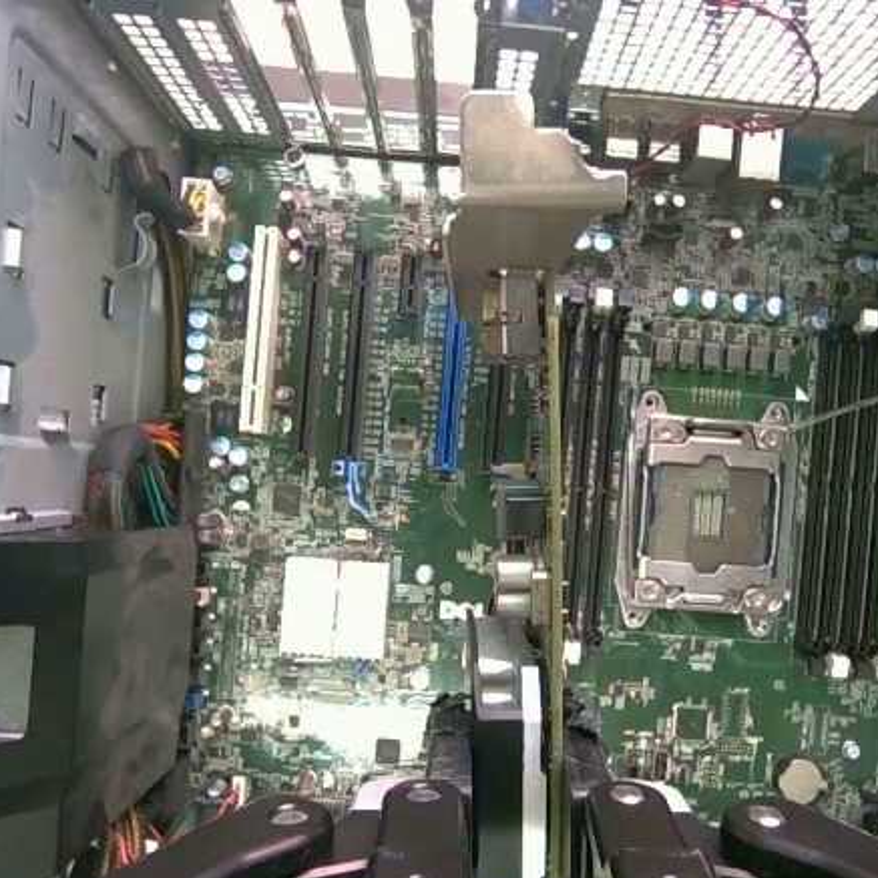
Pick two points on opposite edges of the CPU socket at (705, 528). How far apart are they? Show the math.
True size ≈ 8.4 cm
Edges: (701, 611), (711, 419)
Size in the image = √((711 - 701)² + (611 - 419)²) = 192 px
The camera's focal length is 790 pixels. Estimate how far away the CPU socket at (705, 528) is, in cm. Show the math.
Distance from the camera = focal length × true size / size in the image = 790 × 8.4 / 192 = 34.6 cm
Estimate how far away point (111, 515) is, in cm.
27.0
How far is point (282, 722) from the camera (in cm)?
34.2
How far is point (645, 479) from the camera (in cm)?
34.3
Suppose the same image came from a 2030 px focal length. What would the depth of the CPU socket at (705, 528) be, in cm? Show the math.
Distance from the camera = focal length × true size / size in the image = 2030 × 8.4 / 192 = 88.8 cm
